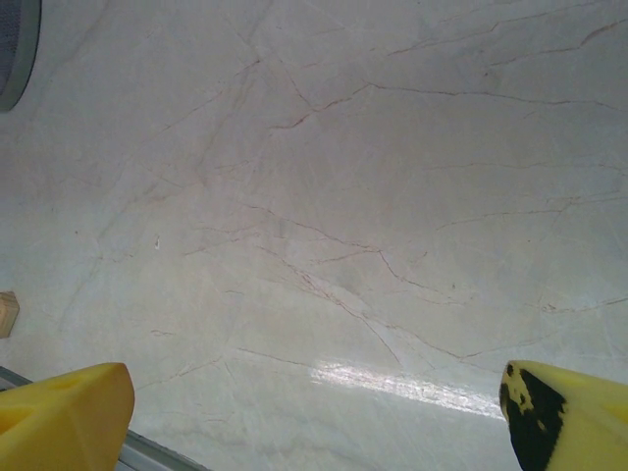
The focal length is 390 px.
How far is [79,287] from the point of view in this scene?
0.38 m

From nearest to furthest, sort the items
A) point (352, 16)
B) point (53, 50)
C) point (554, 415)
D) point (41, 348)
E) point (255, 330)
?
1. point (554, 415)
2. point (352, 16)
3. point (255, 330)
4. point (53, 50)
5. point (41, 348)

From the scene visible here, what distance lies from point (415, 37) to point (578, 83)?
74mm

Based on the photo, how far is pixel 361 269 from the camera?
204 millimetres

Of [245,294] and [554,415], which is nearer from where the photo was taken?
[554,415]

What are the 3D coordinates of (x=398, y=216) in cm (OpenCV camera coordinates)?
(4.4, -1.0, 19.2)

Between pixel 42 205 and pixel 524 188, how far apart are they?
473mm

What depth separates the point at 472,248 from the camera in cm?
17.2

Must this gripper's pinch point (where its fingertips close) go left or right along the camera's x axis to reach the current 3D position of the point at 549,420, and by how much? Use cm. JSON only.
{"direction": "right", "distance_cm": 4.6}

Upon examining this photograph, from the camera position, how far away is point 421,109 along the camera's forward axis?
184 mm

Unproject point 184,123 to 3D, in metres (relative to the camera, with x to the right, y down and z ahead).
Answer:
(-0.092, -0.084, 0.284)

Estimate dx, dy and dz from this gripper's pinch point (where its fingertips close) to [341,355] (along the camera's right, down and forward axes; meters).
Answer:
(0.016, 0.030, 0.119)

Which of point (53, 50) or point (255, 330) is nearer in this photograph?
point (255, 330)

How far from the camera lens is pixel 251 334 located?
25.0 cm

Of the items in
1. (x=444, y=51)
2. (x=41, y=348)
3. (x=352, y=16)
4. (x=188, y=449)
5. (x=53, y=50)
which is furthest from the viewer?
(x=41, y=348)

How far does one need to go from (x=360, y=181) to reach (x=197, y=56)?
0.16m

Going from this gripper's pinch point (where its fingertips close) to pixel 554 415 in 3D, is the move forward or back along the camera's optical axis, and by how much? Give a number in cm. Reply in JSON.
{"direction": "back", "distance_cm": 1.9}

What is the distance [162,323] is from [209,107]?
170 mm

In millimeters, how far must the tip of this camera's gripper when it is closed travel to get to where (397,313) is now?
109

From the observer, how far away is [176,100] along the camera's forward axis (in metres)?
0.29

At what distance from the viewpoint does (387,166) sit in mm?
195

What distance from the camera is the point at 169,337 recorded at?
0.30 meters

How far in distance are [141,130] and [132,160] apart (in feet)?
0.09

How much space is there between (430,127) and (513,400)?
131 mm

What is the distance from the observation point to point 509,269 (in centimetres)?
16.4

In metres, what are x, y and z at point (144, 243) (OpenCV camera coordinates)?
(-0.135, 0.006, 0.316)

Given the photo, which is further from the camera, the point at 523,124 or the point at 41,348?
the point at 41,348
